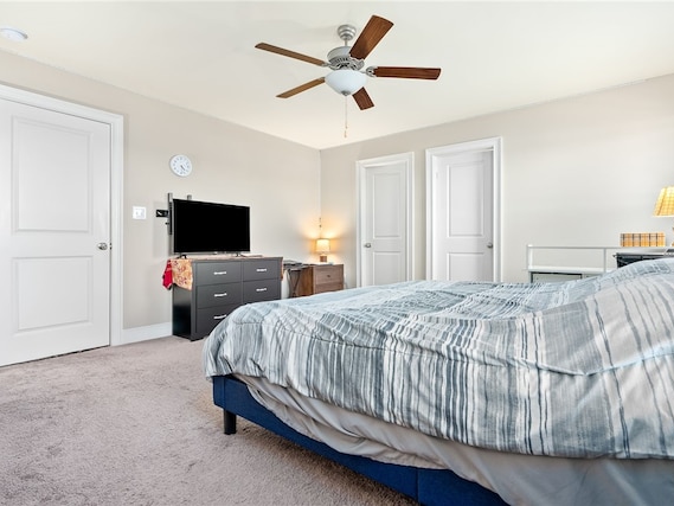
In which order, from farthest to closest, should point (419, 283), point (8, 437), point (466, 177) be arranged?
point (466, 177) > point (419, 283) > point (8, 437)

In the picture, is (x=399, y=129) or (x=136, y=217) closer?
(x=136, y=217)

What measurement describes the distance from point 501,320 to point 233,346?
1.13 meters

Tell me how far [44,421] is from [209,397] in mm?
835

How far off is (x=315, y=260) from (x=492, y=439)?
16.3ft

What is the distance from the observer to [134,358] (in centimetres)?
316

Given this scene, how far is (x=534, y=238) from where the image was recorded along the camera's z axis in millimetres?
4052

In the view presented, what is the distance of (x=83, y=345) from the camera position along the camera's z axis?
3400 millimetres

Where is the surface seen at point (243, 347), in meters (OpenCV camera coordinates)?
(-0.41, 0.42, 1.64)

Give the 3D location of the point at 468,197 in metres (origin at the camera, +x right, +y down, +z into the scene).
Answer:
(1.64, -0.69, 4.61)

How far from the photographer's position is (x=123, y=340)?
3.66 m

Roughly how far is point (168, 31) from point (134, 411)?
2581 millimetres

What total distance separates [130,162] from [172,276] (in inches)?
48.0

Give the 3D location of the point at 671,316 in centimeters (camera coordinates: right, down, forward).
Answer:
(80, 15, 88)

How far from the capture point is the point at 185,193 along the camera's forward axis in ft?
13.7

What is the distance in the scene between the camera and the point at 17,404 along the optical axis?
221 centimetres

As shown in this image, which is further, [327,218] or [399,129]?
[327,218]

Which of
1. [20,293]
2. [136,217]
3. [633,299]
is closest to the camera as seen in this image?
[633,299]

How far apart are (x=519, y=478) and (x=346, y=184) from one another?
4989 millimetres

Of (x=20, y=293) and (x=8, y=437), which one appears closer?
(x=8, y=437)

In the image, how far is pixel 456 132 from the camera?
4586mm

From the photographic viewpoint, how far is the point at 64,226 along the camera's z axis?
328 centimetres

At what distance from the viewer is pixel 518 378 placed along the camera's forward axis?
3.12 feet
